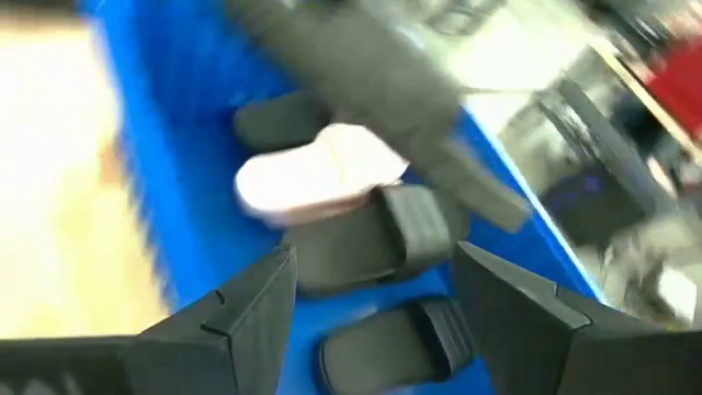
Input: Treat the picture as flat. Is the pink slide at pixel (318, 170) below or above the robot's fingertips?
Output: above
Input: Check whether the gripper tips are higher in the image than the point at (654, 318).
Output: yes
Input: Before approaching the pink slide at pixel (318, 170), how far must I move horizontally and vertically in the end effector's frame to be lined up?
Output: left: 5.1 cm, down: 8.1 cm
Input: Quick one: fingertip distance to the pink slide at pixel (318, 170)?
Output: 37.3 cm
